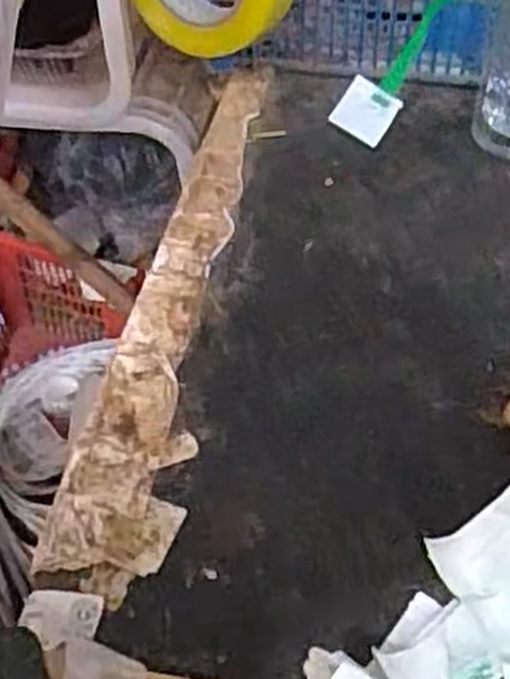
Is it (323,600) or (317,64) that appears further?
(317,64)

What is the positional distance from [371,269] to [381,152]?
11.5cm

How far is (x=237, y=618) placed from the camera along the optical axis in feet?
1.49

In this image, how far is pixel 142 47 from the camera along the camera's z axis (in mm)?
767

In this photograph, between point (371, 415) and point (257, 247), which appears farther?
point (257, 247)

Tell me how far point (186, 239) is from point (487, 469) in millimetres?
249

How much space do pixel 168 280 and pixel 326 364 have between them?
0.12 metres

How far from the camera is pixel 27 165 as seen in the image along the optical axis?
1.02m

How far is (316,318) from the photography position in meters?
0.56

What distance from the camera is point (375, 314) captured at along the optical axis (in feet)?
1.83

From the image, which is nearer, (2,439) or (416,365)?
(416,365)

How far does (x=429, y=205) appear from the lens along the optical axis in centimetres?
61.0

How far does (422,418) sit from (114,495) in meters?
0.18

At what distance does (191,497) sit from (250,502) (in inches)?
1.27

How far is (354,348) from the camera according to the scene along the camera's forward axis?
0.55 metres

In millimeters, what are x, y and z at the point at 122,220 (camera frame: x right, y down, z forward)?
(-150, -138, 1022)

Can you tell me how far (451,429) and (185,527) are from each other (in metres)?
0.16

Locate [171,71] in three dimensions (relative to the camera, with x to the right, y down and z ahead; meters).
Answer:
(-0.076, -0.245, 0.799)

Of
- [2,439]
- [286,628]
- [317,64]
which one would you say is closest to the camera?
[286,628]

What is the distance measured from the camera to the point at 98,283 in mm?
762

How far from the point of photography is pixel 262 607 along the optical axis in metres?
0.46

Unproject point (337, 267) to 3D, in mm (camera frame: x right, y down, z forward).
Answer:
(54, -48, 581)

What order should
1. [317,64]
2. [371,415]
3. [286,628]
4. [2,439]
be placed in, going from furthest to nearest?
1. [2,439]
2. [317,64]
3. [371,415]
4. [286,628]
